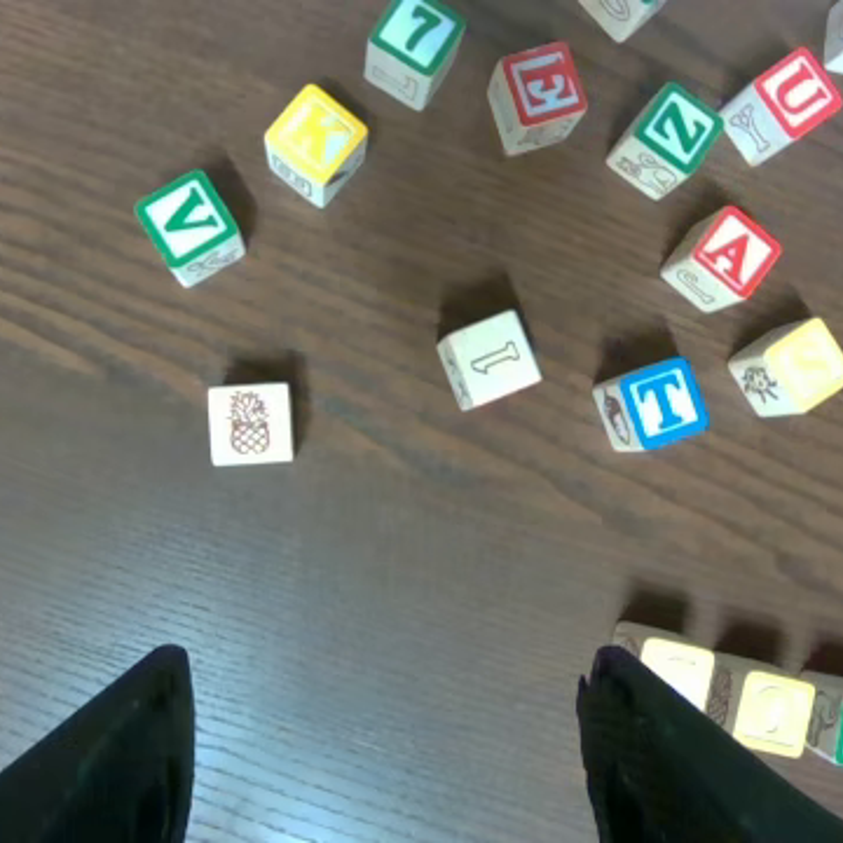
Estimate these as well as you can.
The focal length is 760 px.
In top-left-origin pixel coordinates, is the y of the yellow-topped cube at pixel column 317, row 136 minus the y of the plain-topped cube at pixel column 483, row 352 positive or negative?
Negative.
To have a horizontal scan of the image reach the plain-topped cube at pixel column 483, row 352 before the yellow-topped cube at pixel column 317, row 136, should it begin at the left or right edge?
Right.
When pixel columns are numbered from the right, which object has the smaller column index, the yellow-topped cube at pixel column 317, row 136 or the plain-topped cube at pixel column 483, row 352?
The plain-topped cube.
